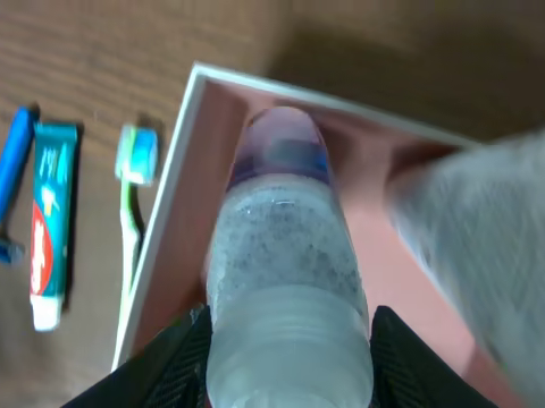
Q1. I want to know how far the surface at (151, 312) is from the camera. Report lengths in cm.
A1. approximately 18.5cm

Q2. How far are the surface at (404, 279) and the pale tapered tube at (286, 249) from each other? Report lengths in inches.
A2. approximately 7.1in

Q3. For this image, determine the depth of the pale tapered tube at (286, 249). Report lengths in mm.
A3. approximately 83mm

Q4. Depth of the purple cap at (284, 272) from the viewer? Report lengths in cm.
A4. approximately 7.9cm

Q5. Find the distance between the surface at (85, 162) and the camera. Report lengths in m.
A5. approximately 0.269m

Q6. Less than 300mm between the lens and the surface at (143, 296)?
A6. yes

